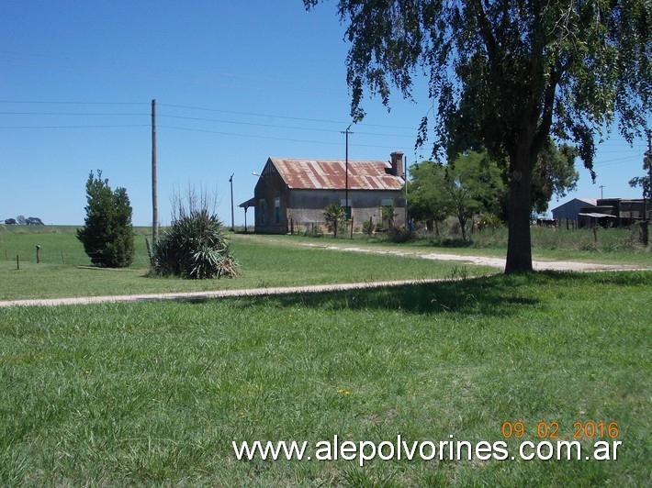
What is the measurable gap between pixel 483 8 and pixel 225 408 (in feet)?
39.4

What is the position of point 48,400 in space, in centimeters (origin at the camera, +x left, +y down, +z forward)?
(237, 134, 565)

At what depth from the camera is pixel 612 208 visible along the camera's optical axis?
59.7 meters

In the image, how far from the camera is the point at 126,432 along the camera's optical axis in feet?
16.3

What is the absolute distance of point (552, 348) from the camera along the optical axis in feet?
24.7

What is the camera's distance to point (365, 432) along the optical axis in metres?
4.96

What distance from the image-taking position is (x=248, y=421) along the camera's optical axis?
16.9 feet

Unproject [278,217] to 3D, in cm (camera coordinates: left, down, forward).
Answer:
(477, -264, 6669)

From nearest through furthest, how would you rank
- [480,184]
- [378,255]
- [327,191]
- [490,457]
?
1. [490,457]
2. [378,255]
3. [480,184]
4. [327,191]

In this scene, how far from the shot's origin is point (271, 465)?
4.48 meters

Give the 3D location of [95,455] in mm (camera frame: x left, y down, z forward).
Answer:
(1581, 1455, 4543)

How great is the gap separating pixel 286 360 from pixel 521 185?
987cm

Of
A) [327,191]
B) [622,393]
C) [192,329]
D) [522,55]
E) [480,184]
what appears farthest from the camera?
[327,191]

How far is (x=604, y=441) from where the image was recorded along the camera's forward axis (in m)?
4.70

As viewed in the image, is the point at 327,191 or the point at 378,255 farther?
the point at 327,191

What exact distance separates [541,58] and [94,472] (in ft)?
36.0

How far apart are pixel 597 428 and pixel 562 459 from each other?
0.65 metres

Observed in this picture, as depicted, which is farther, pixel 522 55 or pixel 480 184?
pixel 480 184

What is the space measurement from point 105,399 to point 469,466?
3129mm

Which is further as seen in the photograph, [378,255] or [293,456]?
[378,255]

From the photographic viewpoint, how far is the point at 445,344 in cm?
786

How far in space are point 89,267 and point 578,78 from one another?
2455 centimetres

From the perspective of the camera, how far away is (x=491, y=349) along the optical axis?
24.9ft
